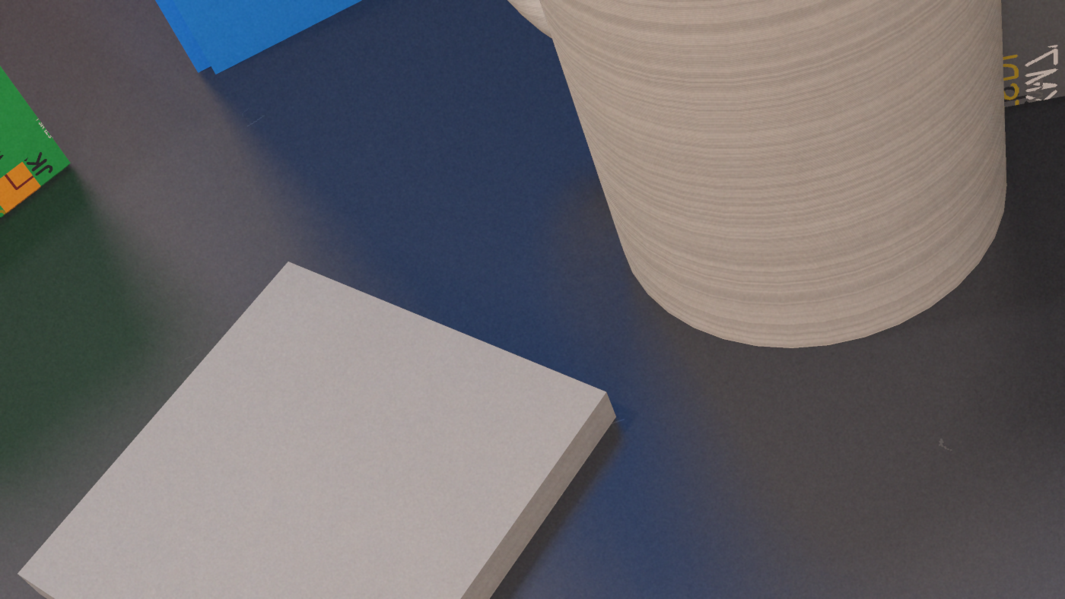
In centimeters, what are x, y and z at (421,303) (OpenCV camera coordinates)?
(-2.1, 0.1, 27.1)

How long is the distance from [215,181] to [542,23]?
0.08 metres

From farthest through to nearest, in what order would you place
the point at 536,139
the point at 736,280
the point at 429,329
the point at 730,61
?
the point at 536,139
the point at 429,329
the point at 736,280
the point at 730,61

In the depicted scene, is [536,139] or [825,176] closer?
[825,176]

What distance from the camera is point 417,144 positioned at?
0.980 feet

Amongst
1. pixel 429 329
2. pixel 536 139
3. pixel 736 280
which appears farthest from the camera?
pixel 536 139

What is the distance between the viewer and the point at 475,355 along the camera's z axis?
250 millimetres

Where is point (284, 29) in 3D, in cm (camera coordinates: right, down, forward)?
(-5.7, -6.2, 33.2)

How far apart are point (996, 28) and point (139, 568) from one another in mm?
160

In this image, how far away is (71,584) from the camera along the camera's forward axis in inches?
9.52

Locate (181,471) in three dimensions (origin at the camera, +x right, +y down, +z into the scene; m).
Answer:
(-0.061, 0.030, 0.251)

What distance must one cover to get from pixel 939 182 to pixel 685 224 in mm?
39

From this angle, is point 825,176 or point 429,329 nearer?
point 825,176

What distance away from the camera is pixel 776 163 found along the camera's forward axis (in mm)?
208

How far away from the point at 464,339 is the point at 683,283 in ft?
0.13

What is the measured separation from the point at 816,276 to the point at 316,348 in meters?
0.09

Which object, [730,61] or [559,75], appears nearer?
[730,61]

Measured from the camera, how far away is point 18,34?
1.196 feet

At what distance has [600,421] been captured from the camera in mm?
239

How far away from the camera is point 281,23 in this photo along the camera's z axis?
0.33 m

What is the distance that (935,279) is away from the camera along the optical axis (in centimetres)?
23.6

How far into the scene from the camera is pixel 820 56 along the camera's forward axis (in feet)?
0.63
